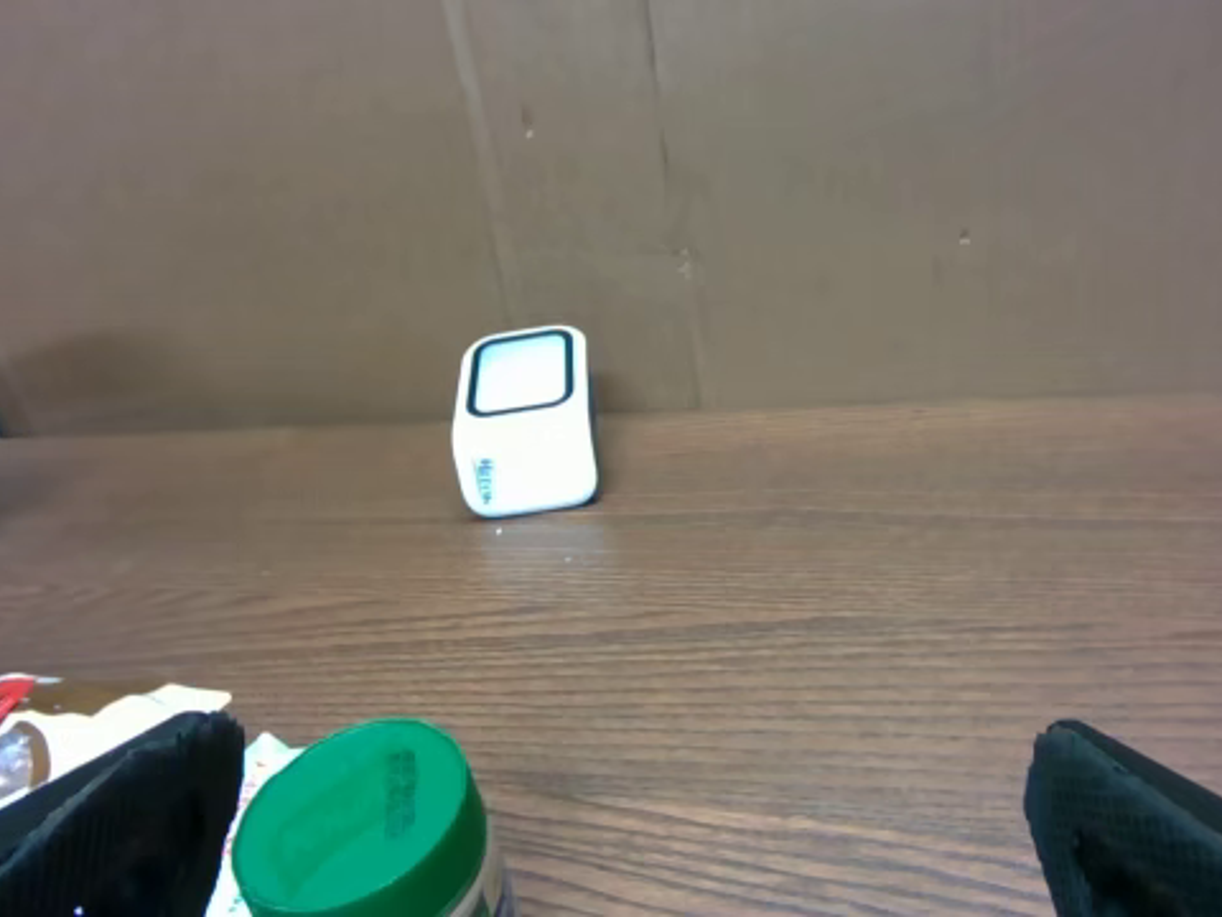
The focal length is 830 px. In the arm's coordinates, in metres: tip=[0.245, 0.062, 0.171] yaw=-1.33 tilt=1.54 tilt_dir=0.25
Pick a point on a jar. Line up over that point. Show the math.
Jar: at (365, 841)
Where the gripper would land: below the image
Gap right in the image ~ -0.089 m
Gap up in the image ~ 0.078 m
Image right, in the arm's axes = (cos(yaw), sin(yaw)) = (cos(-1.33), sin(-1.33)) = (0.238, -0.971)
Image up, in the arm's axes = (-sin(yaw), cos(yaw)) = (0.971, 0.238)
Move = gap right * image right + gap up * image up = -0.089 * (0.238, -0.971) + 0.078 * (0.971, 0.238) = (0.055, 0.105) m
Target = tip + move = (0.245, 0.062) + (0.055, 0.105) = (0.300, 0.167) m
Length of the move = sqrt(0.055**2 + 0.105**2) = 0.119 m
Lined up before the move (within 0.02 m)? 0.119 >= 0.02, so no
